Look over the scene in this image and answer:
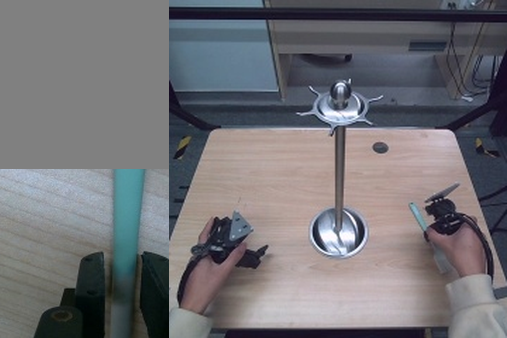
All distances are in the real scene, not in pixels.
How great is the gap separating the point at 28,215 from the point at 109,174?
0.040m

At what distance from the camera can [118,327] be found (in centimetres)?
9.6

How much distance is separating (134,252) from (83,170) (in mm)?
43

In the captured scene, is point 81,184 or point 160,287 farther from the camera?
point 81,184

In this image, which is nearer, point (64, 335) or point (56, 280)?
point (64, 335)

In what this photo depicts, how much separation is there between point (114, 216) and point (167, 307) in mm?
53

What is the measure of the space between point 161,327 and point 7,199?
84 millimetres

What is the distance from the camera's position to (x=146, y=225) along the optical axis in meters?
0.113

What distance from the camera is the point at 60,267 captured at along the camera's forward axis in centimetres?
11.7

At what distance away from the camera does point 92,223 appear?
0.115 metres

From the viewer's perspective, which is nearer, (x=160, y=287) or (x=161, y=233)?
(x=160, y=287)

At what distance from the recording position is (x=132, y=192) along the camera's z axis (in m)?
0.107

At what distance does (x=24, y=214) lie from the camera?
11.8cm

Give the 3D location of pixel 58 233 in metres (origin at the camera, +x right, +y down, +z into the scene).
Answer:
(-0.011, -0.009, 0.116)

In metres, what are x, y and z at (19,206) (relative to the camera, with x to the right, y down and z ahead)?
(-0.028, -0.020, 0.118)

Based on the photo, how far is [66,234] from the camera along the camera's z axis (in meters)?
0.116

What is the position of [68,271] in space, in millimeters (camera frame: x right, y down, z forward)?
(-7, 8, 116)

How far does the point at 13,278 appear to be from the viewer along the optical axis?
0.119m

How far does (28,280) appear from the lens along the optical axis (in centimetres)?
11.8

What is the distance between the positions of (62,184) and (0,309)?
6.2 centimetres

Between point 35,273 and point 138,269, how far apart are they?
46mm
